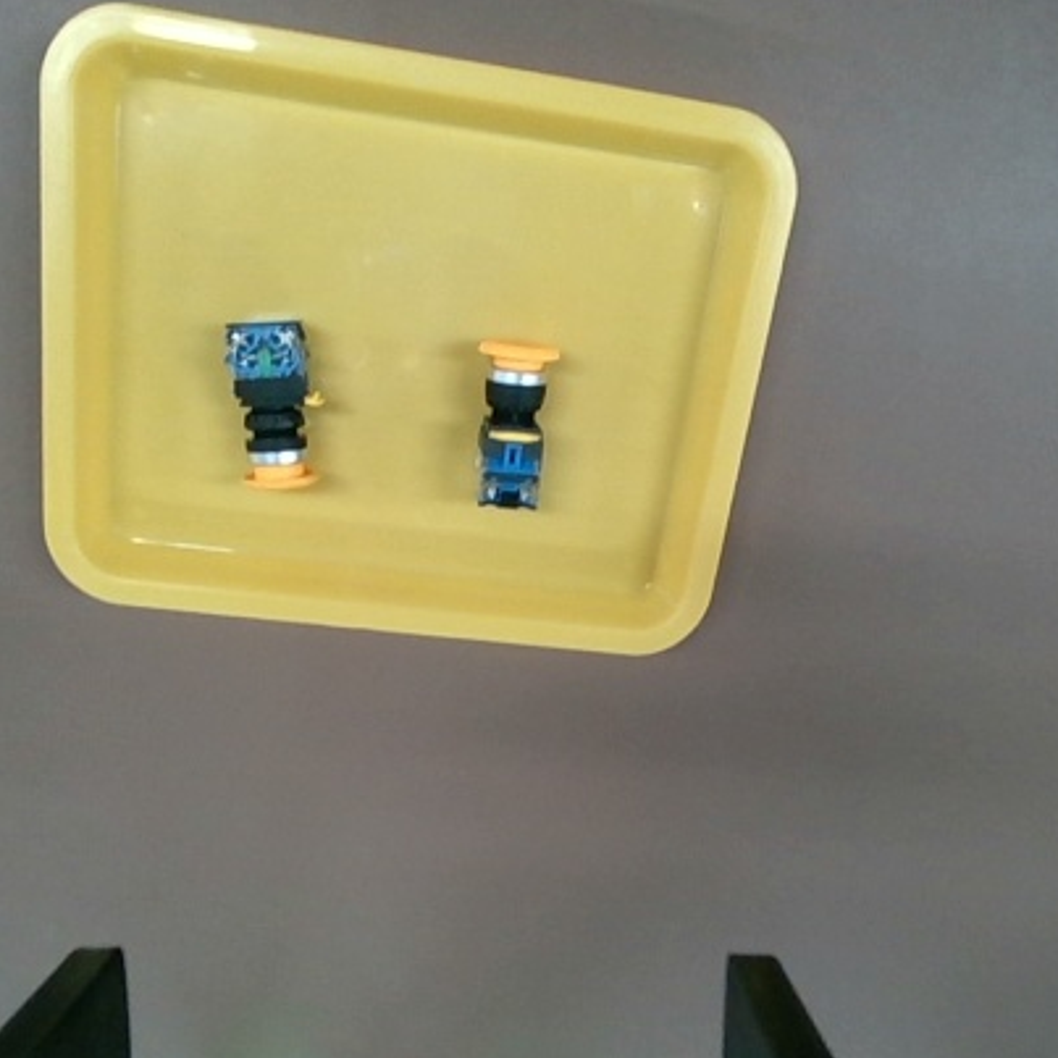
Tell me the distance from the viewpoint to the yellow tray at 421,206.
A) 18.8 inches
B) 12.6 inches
A)
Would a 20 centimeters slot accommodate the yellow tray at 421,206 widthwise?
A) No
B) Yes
A)
